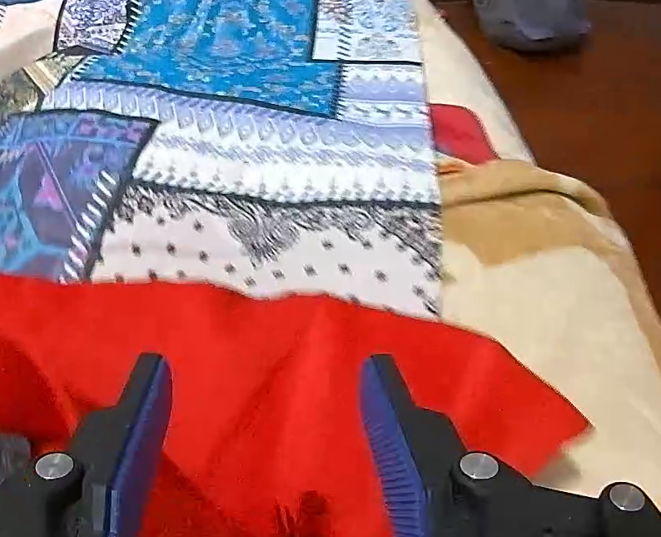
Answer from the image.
I want to know how far point 350,66 is from the camera.
A: 26 centimetres B: 49 centimetres
-> B
Could you tell me how far apart point 549,514 and the bed at pixel 549,275 really are?
A: 25 centimetres B: 15 centimetres C: 5 centimetres D: 9 centimetres
-> A
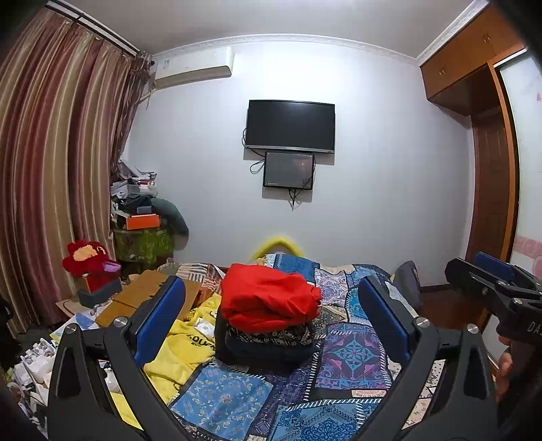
I want to know how far the crumpled yellow garment at pixel 183,346 is from the camera.
A: 20 centimetres B: 43 centimetres
-> B
Could you tell me how far apart the patchwork bedspread at pixel 352,353 and the folded red garment at pixel 269,300 really are?
A: 29 centimetres B: 61 centimetres
-> A
